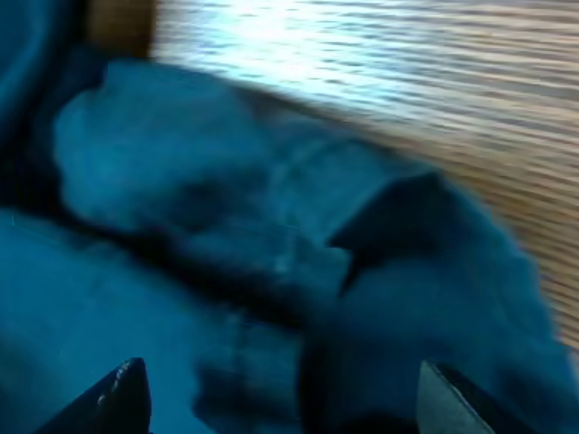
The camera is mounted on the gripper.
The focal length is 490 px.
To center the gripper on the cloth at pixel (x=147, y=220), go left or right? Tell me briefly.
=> The cloth at pixel (x=147, y=220) lies to the gripper's left.
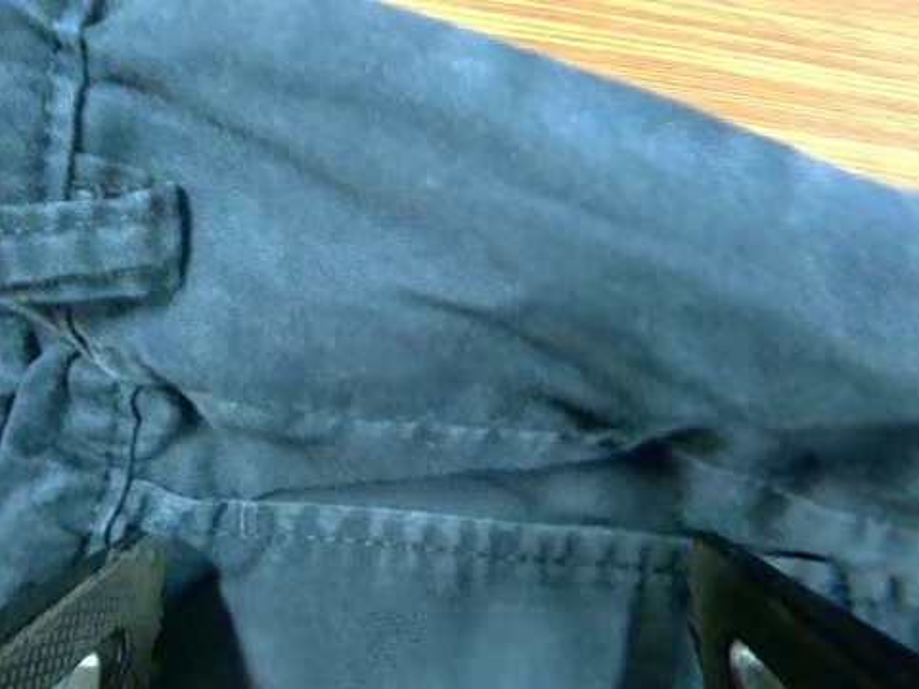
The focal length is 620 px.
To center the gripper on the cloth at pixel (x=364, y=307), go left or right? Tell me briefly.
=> The cloth at pixel (x=364, y=307) lies to the gripper's left.
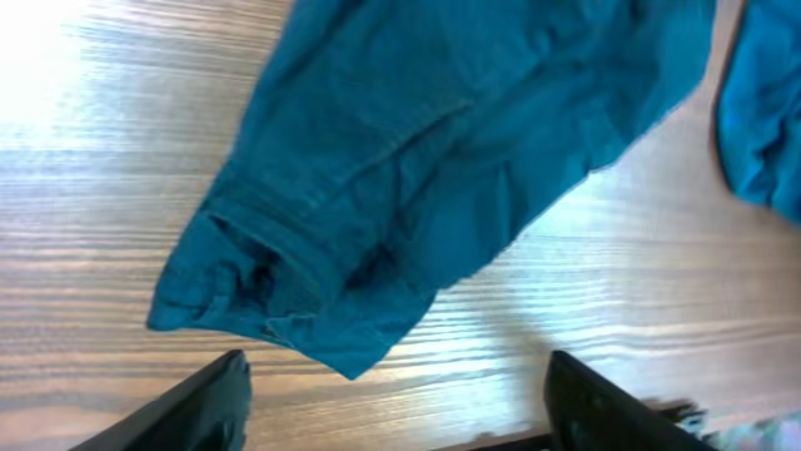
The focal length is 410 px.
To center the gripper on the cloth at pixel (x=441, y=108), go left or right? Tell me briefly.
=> The cloth at pixel (x=441, y=108) lies to the gripper's right.
